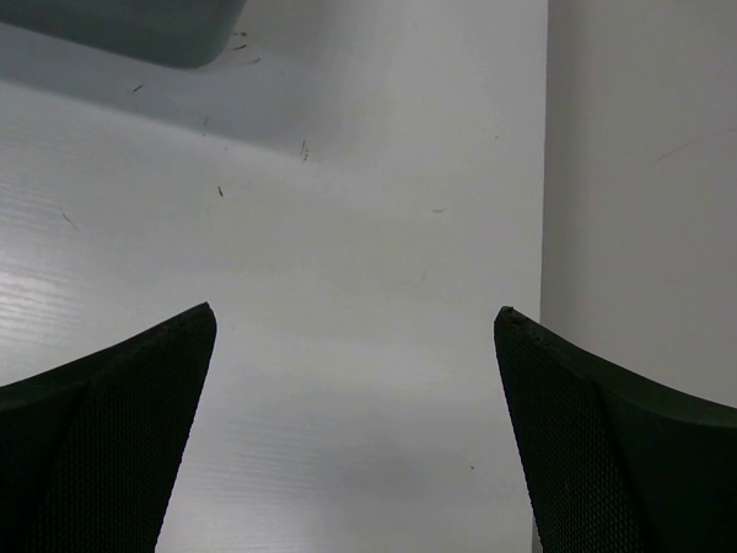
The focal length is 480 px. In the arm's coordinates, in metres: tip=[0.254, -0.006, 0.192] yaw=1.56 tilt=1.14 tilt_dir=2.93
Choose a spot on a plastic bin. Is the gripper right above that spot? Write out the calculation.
Plastic bin: at (162, 12)
Going straight down, the gripper lands at: (251, 341)
Error right in the image ~ -0.072 m
Error up in the image ~ 0.181 m
Image right, in the arm's axes = (cos(yaw), sin(yaw)) = (cos(1.56), sin(1.56)) = (0.011, 1.000)
Image up, in the arm's axes = (-sin(yaw), cos(yaw)) = (-1.000, 0.011)
Move = error right * image right + error up * image up = -0.072 * (0.011, 1.000) + 0.181 * (-1.000, 0.011) = (-0.182, -0.070) m
New position = tip + move = (0.254, -0.006) + (-0.182, -0.070) = (0.072, -0.076) m
Length of the move = sqrt((-0.182)**2 + (-0.070)**2) = 0.195 m
Lined up (within 0.02 m)? 0.195 >= 0.02, so no
